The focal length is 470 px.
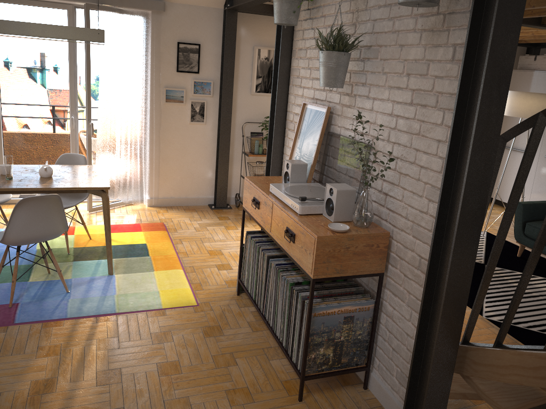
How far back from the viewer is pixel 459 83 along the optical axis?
6.28 feet

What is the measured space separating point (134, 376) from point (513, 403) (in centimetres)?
194

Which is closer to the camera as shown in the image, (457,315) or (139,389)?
(457,315)

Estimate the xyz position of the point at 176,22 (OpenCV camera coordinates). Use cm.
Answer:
(-109, -183, 533)

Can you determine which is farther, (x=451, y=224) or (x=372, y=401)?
(x=372, y=401)

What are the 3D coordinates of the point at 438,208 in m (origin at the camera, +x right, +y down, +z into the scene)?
(0.72, 0.10, 2.04)

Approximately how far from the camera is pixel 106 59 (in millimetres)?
5060

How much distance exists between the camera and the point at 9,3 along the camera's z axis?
16.3 ft

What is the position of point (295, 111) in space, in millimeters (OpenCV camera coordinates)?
(179, -577, 3738)

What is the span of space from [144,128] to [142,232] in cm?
131

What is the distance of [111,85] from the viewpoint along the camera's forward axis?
16.9 ft

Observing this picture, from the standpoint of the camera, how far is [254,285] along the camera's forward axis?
3.34m

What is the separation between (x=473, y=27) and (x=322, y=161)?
1469mm

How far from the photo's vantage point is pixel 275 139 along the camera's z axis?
395 cm

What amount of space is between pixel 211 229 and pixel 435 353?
11.0ft

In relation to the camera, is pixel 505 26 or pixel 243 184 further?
pixel 243 184

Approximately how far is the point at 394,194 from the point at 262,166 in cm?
326

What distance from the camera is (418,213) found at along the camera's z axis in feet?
7.60

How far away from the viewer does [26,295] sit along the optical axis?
3420 mm

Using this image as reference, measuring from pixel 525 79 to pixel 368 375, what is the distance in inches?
219

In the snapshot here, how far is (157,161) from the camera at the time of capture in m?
5.57

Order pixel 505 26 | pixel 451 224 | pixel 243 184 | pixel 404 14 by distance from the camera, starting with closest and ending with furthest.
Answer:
1. pixel 505 26
2. pixel 451 224
3. pixel 404 14
4. pixel 243 184

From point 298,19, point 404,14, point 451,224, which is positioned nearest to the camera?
point 451,224
